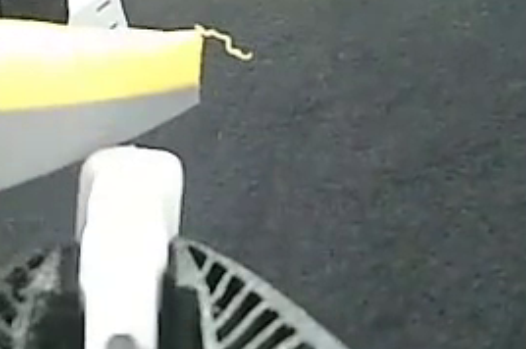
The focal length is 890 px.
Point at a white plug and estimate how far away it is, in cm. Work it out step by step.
Position in the image: (124, 230)
Endpoints: (80, 261), (166, 268)
Size in pixels = √((166 - 80)² + (268 - 261)²) = 86 px
Real size ≈ 1.2 cm
Depth = focal length · real size / size in pixels = 890 · 1.2 / 86 = 12.4 cm
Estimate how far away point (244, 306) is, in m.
0.117
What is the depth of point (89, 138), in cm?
11.7
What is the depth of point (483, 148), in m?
0.286
